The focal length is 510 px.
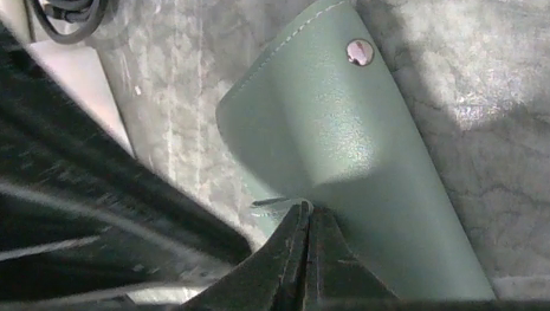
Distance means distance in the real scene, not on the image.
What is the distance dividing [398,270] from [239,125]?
2.74 inches

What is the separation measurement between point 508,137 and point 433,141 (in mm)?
21

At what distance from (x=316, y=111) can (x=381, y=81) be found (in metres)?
0.02

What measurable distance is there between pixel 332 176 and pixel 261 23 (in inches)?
2.39

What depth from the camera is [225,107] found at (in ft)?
0.57

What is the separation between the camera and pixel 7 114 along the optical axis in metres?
0.13

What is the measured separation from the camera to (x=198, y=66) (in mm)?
220

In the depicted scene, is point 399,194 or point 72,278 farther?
point 72,278

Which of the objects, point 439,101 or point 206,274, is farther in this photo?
point 206,274

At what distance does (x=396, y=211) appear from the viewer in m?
0.13

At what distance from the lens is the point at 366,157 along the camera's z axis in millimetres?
129

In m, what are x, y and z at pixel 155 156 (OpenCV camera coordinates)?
(-0.068, 0.001, 0.308)

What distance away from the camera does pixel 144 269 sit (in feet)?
0.51

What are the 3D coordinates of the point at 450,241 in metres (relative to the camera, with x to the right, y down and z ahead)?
(0.044, 0.022, 0.125)

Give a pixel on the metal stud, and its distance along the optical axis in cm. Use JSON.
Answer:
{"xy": [360, 51], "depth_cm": 12.5}

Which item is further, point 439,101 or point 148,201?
point 148,201

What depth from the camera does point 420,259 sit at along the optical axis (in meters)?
0.13

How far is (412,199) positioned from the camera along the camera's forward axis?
12.6 cm
